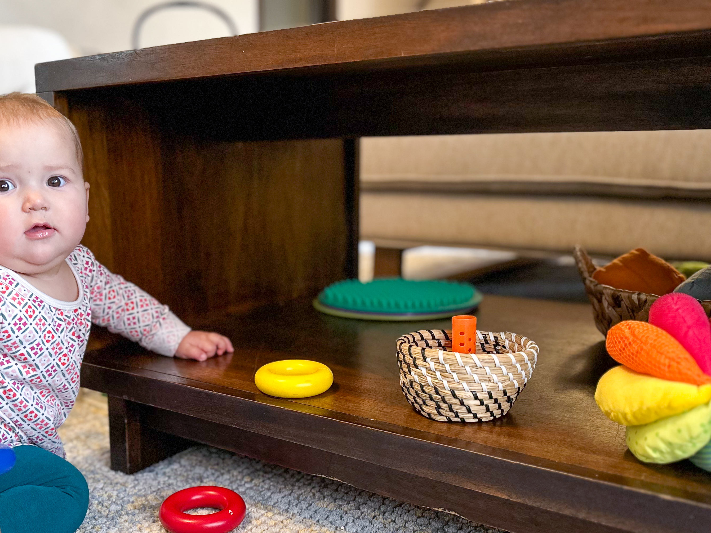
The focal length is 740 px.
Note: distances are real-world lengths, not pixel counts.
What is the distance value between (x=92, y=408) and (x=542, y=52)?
30.7 inches

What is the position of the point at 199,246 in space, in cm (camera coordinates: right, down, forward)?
(-21, -3, 100)

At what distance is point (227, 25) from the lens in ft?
11.8

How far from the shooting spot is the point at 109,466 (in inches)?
33.3

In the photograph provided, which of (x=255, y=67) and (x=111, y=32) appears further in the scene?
(x=111, y=32)

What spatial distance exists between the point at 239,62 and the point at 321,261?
1.99ft

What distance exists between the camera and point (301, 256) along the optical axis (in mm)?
1204

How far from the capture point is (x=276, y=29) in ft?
2.11

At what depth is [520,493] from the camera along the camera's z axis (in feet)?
1.81

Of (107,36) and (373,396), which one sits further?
(107,36)

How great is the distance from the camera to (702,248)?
4.86 feet

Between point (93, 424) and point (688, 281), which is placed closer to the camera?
point (688, 281)

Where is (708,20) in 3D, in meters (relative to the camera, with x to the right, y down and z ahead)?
(0.22, -0.16, 0.50)

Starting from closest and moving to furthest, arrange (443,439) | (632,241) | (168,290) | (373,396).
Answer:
(443,439) < (373,396) < (168,290) < (632,241)

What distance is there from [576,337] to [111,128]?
2.05 ft

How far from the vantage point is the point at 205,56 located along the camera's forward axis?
70 cm

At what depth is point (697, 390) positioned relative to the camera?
542 mm

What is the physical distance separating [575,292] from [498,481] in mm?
1399

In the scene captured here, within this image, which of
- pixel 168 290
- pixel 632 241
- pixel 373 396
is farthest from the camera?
pixel 632 241

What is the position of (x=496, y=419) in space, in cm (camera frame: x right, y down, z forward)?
(12, 13, 64)

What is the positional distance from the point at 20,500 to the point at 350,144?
2.78 ft

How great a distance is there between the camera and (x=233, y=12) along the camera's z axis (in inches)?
153

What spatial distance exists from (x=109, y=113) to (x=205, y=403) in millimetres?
380
